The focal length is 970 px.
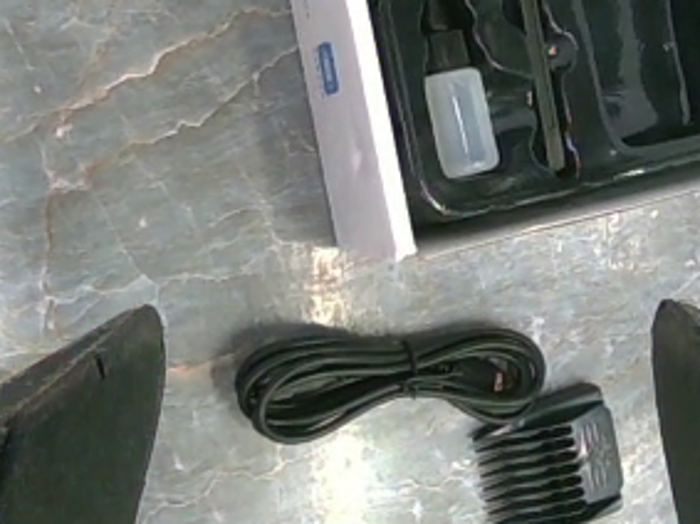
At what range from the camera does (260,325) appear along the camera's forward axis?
324 millimetres

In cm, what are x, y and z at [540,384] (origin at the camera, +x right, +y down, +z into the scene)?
(6.6, 4.2, 33.6)

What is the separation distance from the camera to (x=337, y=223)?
1.063ft

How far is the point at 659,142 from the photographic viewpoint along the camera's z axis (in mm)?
313

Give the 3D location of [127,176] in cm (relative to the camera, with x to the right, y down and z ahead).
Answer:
(-6.9, -2.7, 30.7)

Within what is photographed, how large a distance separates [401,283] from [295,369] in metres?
0.06

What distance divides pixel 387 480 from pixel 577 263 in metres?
0.11

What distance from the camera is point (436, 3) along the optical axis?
28.3 centimetres

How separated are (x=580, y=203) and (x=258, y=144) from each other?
0.11 meters

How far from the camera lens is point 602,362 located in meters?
0.37

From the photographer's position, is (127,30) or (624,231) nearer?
(127,30)

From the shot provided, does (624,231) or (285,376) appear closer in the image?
(285,376)

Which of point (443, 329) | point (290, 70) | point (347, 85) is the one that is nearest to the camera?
point (347, 85)

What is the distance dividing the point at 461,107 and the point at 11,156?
5.34 inches

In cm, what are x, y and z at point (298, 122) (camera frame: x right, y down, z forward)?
(-1.7, -4.7, 32.4)

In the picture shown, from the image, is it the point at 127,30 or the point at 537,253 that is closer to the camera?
the point at 127,30

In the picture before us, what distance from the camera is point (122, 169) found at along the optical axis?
0.31m

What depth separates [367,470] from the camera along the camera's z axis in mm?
340

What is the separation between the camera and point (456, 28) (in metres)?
0.29

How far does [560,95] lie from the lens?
29.5 cm

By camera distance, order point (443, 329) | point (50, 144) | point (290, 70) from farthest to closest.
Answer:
point (443, 329), point (290, 70), point (50, 144)

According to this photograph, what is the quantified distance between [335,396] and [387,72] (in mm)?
110

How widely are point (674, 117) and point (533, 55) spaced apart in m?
0.07
